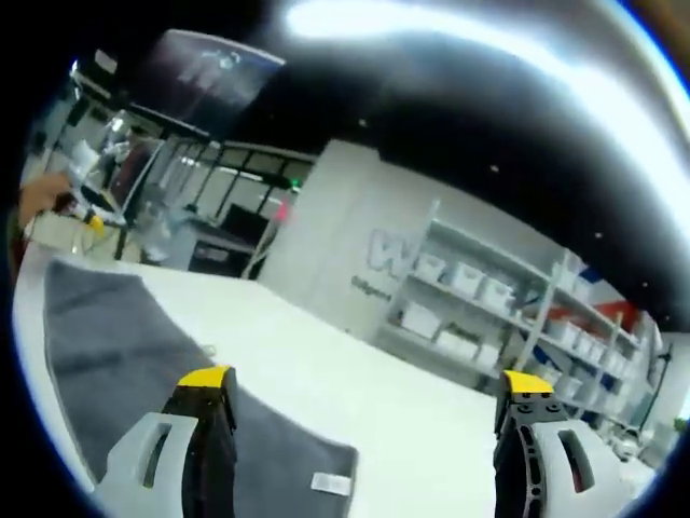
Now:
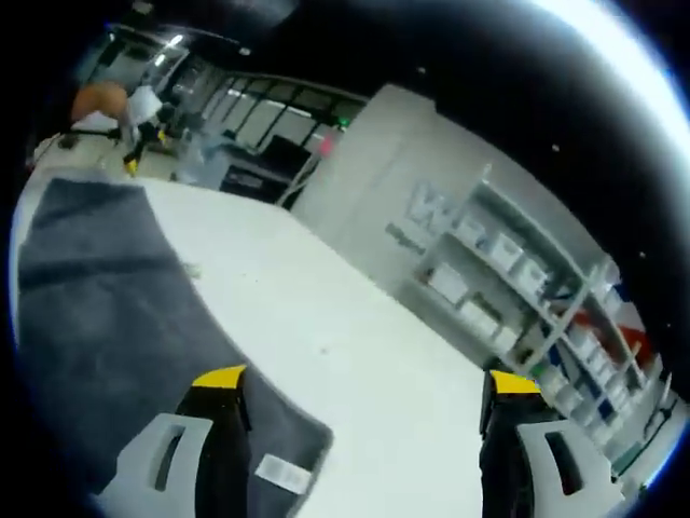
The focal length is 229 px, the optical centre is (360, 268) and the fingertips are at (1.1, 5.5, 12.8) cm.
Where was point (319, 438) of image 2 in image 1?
[349, 457]
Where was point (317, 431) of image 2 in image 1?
[345, 452]
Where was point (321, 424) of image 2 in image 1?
[347, 446]
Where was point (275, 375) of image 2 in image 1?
[303, 419]
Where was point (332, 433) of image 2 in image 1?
[357, 451]
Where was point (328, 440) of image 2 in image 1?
[356, 457]
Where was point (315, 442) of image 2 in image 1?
[347, 461]
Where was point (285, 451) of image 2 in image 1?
[327, 469]
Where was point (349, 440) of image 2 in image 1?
[375, 457]
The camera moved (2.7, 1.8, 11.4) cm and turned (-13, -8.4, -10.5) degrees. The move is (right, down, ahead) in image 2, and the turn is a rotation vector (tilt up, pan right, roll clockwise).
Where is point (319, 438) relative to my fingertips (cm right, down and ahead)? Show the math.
In image 1: (349, 457)
Lens distortion: too large to triangulate
Depth ~ 21.9 cm
Right of the camera ~ -4.9 cm
Down from the camera ~ 20.6 cm
Offset = (right, down, depth) - fingertips = (-4.9, 20.6, 21.9) - (1.1, 5.5, 12.8) = (-6.0, 15.1, 9.1) cm
If I closed now, would that point be between the fingertips? no
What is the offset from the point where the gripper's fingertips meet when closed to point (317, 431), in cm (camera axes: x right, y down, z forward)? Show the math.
In image 1: (345, 452)
Lens distortion: too large to triangulate
Depth ~ 22.6 cm
Right of the camera ~ -5.2 cm
Down from the camera ~ 20.0 cm
Offset = (right, down, depth) - fingertips = (-5.2, 20.0, 22.6) - (1.1, 5.5, 12.8) = (-6.3, 14.5, 9.8) cm
If I closed now, would that point be between the fingertips? no
